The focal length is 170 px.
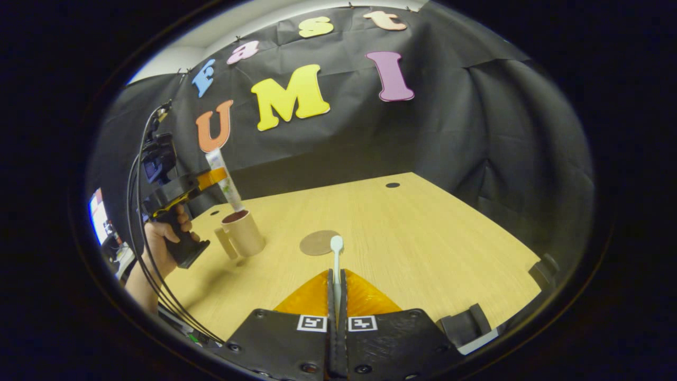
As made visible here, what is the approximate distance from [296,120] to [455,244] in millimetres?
719

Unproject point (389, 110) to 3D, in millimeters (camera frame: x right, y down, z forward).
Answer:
(196, -390, 585)

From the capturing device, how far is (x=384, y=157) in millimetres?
671

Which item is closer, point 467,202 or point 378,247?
point 378,247

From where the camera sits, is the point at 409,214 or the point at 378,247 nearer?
the point at 378,247

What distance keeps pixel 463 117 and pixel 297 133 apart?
752mm

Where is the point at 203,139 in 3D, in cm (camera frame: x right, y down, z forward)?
(-78.3, -36.2, 66.8)

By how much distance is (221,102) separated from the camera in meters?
0.608

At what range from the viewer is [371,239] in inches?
12.32

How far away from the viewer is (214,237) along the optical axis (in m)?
0.409

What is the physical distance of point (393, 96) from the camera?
0.552m

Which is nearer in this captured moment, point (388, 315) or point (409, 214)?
point (388, 315)

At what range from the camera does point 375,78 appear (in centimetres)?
52.9

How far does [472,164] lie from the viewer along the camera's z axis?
60.7cm

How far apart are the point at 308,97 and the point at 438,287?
792 mm

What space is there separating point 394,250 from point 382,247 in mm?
23

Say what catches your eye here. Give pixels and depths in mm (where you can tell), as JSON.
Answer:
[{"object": "coaster", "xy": [319, 242], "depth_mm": 333}, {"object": "toothbrush", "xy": [336, 258]}, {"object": "cup", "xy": [243, 232], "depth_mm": 292}, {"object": "desktop", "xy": [423, 238], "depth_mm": 278}]

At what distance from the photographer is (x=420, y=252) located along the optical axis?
0.246 meters
